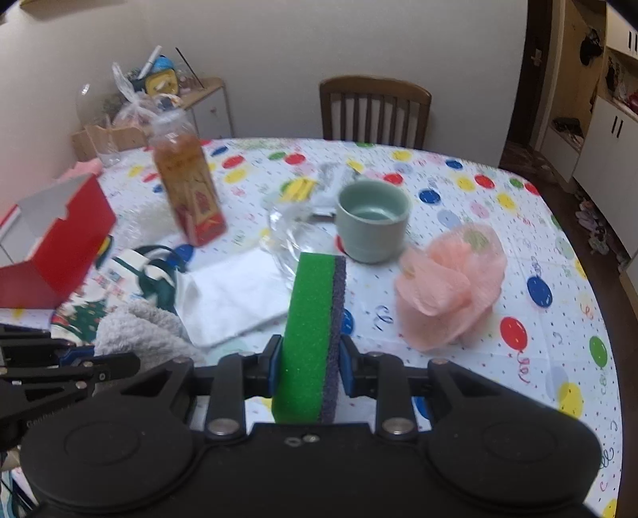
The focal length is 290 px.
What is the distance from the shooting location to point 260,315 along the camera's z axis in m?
0.301

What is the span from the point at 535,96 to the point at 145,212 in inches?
129.89

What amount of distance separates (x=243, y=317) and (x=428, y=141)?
4.061ft

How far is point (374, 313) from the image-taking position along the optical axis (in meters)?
0.319

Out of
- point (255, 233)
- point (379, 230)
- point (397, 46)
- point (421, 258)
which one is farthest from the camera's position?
point (397, 46)

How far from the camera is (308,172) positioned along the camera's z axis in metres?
0.523

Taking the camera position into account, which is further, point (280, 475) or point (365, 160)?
point (365, 160)

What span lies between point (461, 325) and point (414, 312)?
45 millimetres

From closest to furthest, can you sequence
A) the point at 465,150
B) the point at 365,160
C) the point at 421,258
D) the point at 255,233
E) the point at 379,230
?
1. the point at 421,258
2. the point at 379,230
3. the point at 255,233
4. the point at 365,160
5. the point at 465,150

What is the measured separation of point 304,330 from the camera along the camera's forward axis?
144 millimetres

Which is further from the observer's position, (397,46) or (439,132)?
(439,132)

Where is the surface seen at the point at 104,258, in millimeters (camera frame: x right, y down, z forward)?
(-343, -21, 403)

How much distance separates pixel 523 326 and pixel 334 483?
13.94 inches

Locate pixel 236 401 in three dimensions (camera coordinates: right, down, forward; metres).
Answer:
(-0.019, 0.032, 0.067)

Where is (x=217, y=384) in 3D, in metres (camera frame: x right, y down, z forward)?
(-0.026, 0.031, 0.075)

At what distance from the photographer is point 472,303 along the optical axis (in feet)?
0.739

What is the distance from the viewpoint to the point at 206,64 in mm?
1036

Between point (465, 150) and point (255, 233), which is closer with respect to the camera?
point (255, 233)

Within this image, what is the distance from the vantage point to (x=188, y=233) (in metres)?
0.385

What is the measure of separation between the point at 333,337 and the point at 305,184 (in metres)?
0.360

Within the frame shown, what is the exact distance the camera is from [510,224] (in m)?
0.412

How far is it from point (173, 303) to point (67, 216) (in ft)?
0.826

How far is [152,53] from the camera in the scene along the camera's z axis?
96.9 cm
